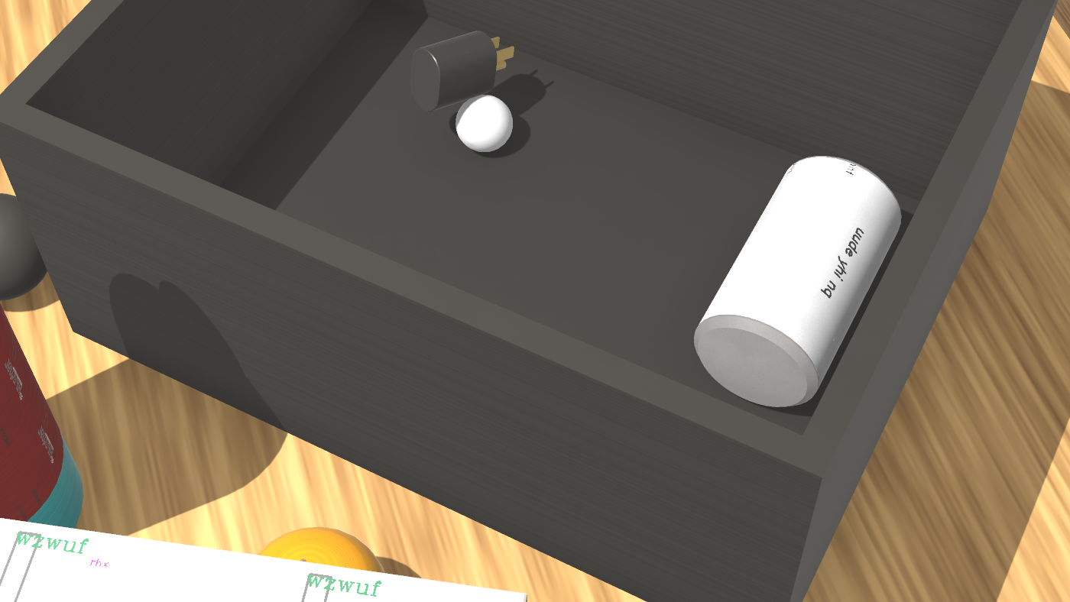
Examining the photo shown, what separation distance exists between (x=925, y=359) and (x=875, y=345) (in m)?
0.211

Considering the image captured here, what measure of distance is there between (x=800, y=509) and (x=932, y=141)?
11.88 inches

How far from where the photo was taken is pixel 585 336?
85.8cm

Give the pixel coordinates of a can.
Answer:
(799, 282)

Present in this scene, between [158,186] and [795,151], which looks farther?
[795,151]

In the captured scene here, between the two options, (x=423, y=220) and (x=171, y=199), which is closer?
(x=171, y=199)

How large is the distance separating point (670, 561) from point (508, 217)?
25.0 cm

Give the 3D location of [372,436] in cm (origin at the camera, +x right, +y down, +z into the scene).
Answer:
(-7.7, 6.5, 78.4)

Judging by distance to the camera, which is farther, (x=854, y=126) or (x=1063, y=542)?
(x=854, y=126)

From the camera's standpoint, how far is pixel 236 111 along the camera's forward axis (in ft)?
2.976

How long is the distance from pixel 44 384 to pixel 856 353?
1.408 ft

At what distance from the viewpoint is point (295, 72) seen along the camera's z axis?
95.2 centimetres

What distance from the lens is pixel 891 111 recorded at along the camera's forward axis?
34.18 inches

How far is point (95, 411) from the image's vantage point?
0.838m

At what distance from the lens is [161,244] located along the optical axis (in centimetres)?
73.9

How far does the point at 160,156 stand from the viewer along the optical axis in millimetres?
853

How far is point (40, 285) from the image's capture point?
2.905ft

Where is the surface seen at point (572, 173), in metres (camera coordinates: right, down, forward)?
(0.021, -0.072, 0.924)
